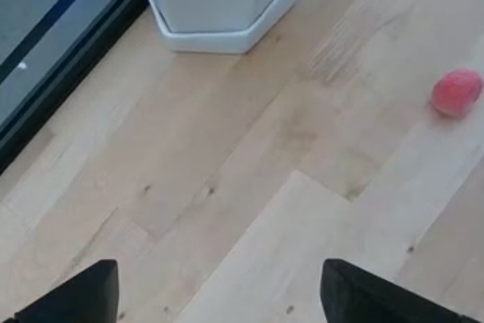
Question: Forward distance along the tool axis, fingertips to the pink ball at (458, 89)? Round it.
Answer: 20 centimeters.

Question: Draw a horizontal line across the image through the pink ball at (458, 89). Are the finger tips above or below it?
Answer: Below.

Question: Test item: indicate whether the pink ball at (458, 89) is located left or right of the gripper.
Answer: Right.

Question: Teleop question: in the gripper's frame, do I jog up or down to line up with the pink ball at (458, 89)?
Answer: Up.

